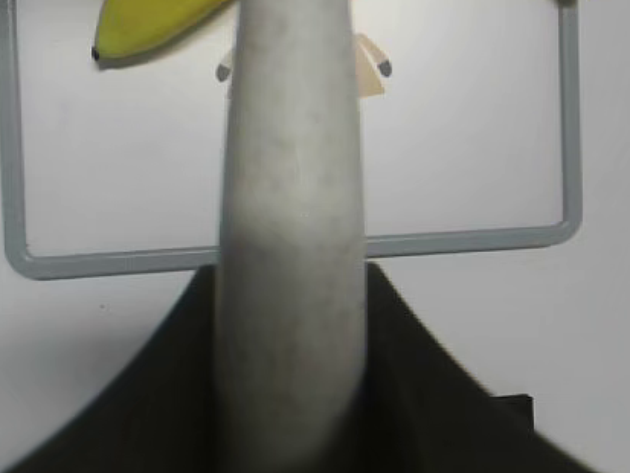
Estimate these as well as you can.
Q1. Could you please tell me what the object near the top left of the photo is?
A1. It looks like a yellow banana with a dark tip.

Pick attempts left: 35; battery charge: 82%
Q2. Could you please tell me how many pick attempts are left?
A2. There are 35 pick attempts left.

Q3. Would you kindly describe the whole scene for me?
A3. A long, blurry grey shape runs down the middle of the view, with dark shapes on either side of it near the bottom. Behind it is a white surface with a grey rounded border, holding a yellow banana at the upper left and a tan item with grey tips that is partly hidden. The area outside the border is also pale.

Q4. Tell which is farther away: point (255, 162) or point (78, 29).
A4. point (78, 29)

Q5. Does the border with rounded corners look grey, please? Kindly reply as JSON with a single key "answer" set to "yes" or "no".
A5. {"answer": "yes"}

